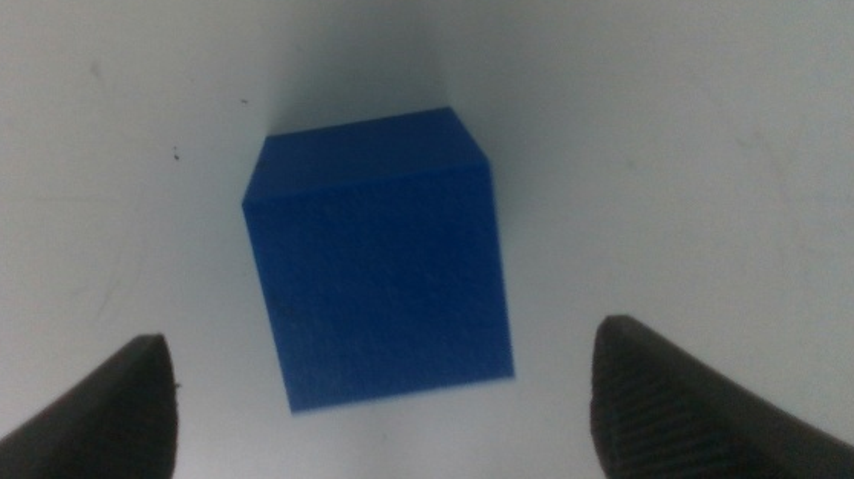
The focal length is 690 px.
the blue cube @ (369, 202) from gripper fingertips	0.031 m.
